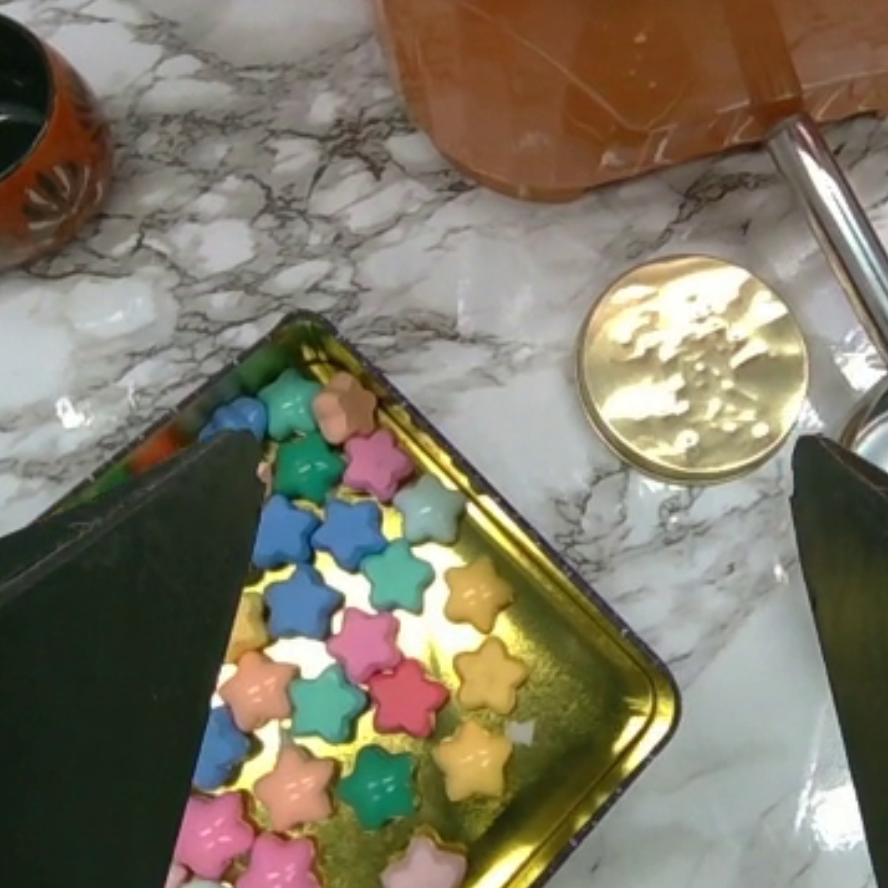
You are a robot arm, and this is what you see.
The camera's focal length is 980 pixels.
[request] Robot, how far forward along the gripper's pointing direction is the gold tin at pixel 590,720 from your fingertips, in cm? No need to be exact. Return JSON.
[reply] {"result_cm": 2}
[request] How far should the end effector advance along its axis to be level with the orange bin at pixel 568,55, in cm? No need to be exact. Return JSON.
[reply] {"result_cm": 15}
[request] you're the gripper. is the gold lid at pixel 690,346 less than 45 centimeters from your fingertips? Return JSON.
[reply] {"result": true}
